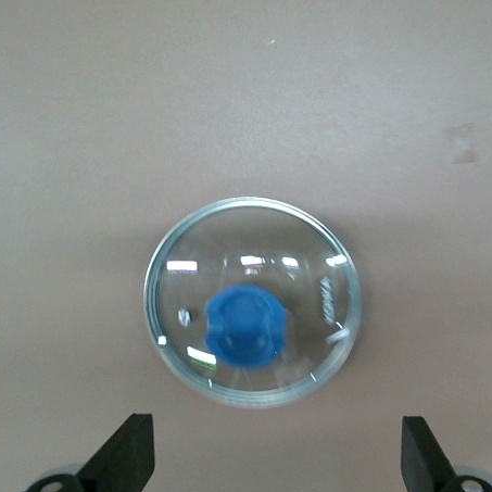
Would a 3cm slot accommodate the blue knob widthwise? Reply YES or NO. NO.
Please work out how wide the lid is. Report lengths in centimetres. I'd say 17.2cm.
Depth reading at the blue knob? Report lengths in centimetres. It's about 30.1cm away.
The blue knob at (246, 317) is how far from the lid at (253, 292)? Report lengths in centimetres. Straight line: 1.9cm.
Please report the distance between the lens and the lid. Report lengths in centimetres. Looks like 30.2cm.
